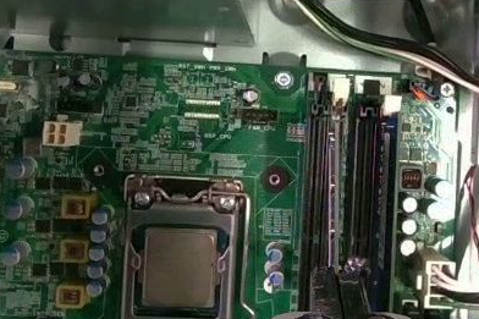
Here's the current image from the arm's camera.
Input: Starting at the middle of the photo, does the path to the motherboard @ [117, 207] head towards or away from the right border?
Output: away from
Input: With x growing to the right, is centre_x minus the motherboard @ [117, 207]'s x greater than zero?
Output: yes
